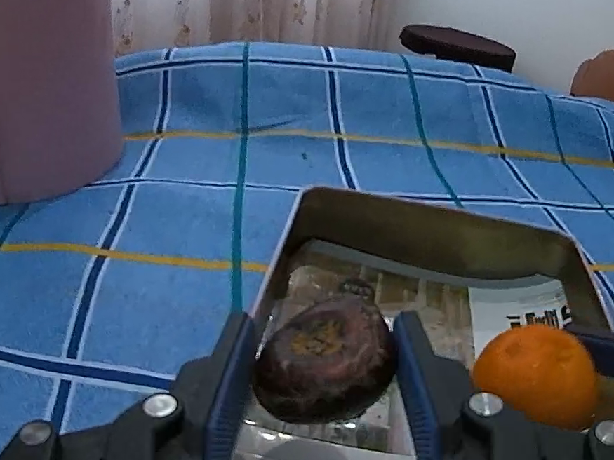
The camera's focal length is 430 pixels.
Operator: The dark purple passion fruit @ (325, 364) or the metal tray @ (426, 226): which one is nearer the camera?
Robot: the dark purple passion fruit
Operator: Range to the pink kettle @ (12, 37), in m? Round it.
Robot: approx. 0.20 m
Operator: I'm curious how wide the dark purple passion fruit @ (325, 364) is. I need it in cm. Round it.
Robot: approx. 4 cm
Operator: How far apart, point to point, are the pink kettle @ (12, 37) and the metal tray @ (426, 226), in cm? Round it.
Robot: approx. 27 cm
